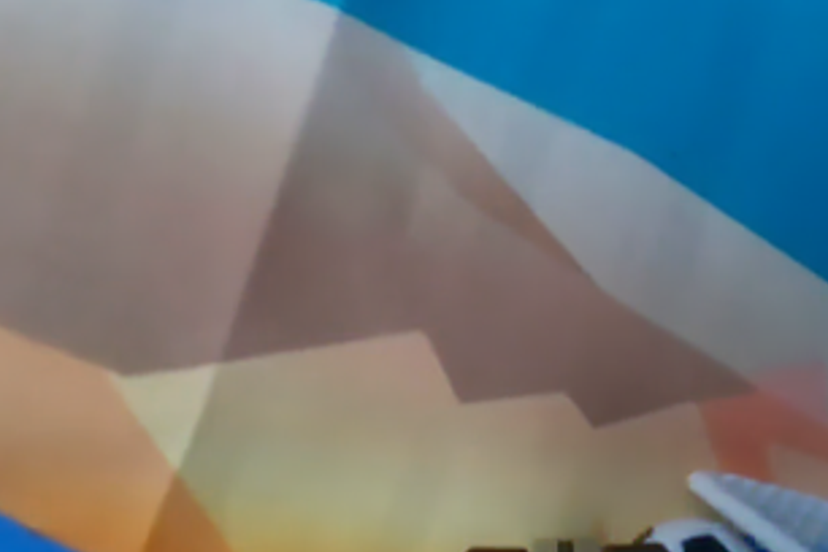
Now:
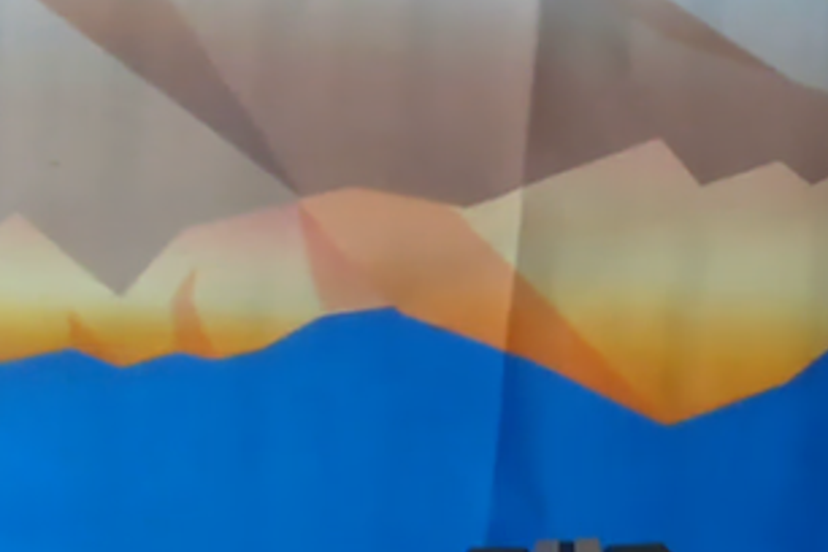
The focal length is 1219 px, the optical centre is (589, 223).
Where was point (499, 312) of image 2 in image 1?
[136, 525]
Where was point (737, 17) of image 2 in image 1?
[555, 198]
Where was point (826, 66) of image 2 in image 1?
[645, 284]
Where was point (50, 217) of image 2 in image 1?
out of view
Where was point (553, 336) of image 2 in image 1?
out of view
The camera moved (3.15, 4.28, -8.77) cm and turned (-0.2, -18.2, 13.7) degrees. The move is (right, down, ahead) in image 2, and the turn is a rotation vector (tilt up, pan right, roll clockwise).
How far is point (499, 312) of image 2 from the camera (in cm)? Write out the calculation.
In image 1: (136, 525)
Lens distortion: small
With the camera's turn undone = (136, 525) rotated by (0.2, 18.2, -13.7) degrees = (617, 553)
Parallax in y = 553 - 312 = 241 px
Pixels from centre = 553 - 223 = 330 px
Depth = (focal length × move down - pixels from centre × move ahead) / parallax = (1219 × 4.28 - 330 × (-8.77)) / 241 = (5217.32 - (-2894.1)) / 241 = 8111.42 / 241 = 33.7 cm
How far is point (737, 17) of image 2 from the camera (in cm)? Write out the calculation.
In image 1: (555, 198)
Lens distortion: small
With the camera's turn undone = (555, 198) rotated by (0.2, 18.2, -13.7) degrees = (943, 154)
Parallax in x = 943 - 737 = 206 px
Pixels from centre = 943 - 589 = 354 px
Depth = (focal length × move right - pixels from centre × move ahead) / parallax = (1219 × 3.15 - 354 × (-8.77)) / 206 = (3839.85 - (-3104.58)) / 206 = 6944.43 / 206 = 33.7 cm
